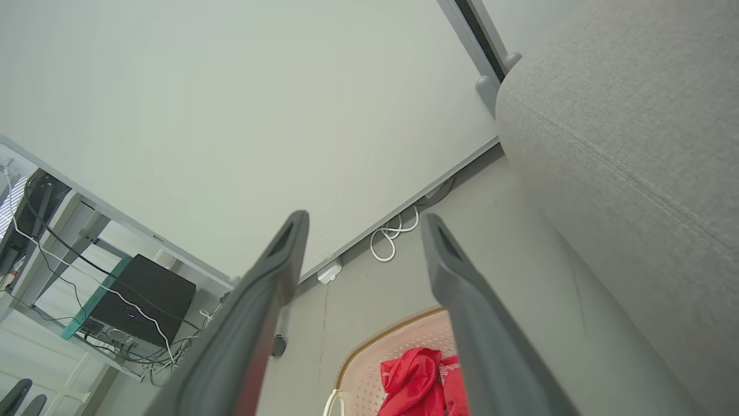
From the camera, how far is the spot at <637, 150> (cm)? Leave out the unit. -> 20.2
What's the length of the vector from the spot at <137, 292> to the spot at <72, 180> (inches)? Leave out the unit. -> 50.5
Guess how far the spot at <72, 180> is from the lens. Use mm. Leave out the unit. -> 711
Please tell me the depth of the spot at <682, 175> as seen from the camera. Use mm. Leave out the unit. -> 172
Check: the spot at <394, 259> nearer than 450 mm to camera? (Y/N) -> N.
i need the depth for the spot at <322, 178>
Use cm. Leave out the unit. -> 77.9
